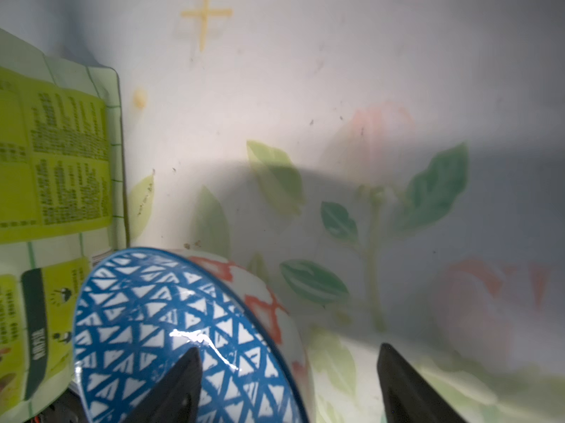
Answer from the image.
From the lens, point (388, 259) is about 10.5 cm away.
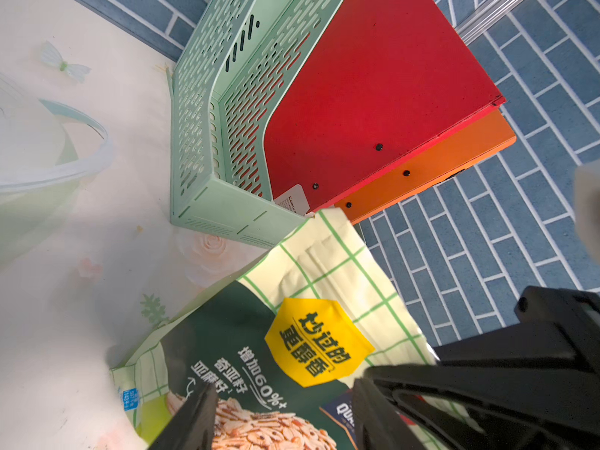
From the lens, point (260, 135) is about 34.4 cm away.
